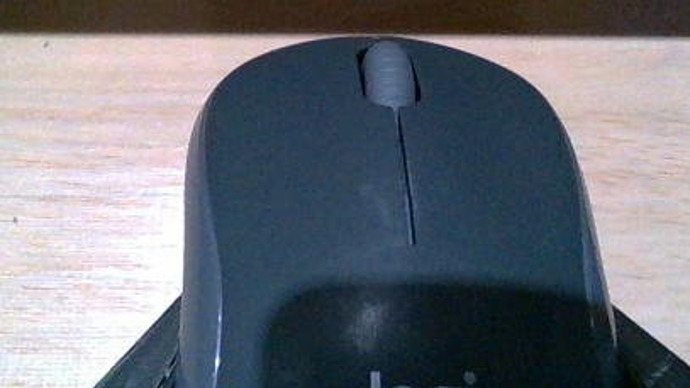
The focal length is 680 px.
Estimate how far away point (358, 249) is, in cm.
7.9
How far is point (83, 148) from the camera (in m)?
0.126
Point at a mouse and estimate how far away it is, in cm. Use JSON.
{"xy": [399, 376], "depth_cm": 7.2}
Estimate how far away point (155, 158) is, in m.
0.126
